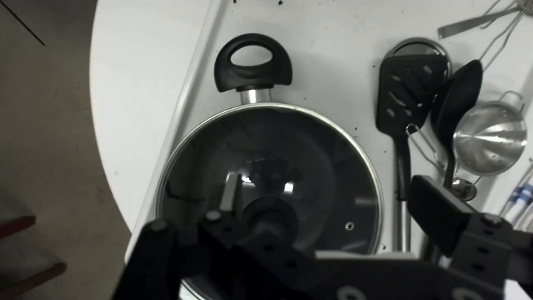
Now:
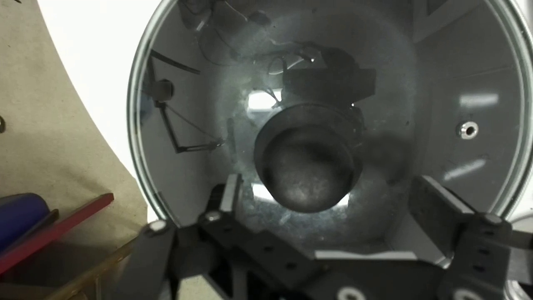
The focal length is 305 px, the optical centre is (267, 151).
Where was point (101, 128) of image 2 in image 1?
[108, 169]
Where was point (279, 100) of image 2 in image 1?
[249, 179]
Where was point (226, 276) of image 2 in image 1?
on the gripper
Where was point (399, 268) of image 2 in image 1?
on the gripper
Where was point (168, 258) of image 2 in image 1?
on the gripper
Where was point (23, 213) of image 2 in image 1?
out of view
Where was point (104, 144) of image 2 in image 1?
[43, 165]
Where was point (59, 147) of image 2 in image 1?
out of view
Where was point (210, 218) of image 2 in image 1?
on the gripper
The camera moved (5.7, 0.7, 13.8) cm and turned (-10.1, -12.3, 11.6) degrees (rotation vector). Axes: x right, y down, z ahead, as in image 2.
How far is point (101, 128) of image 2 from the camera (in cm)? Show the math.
Same point in image 1: (108, 169)
Lens distortion: small
Corrected for the turn = (108, 169) rotated by (10.1, 12.3, -11.6) degrees = (185, 139)
Disparity in x = 185 - 101 = 84 px
Pixels from centre = 185 - 267 = -82 px
Depth = (focal length × move right - pixels from centre × move ahead) / disparity = (305 × 5.7 - (-82) × 13.8) / 84 = (1738.5 - (-1131.6)) / 84 = 2870.1 / 84 = 34.2 cm
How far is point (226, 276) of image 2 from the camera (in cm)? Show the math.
Same point in image 1: it moves with the camera, so can't triangulate
Depth ≈ 11.5 cm
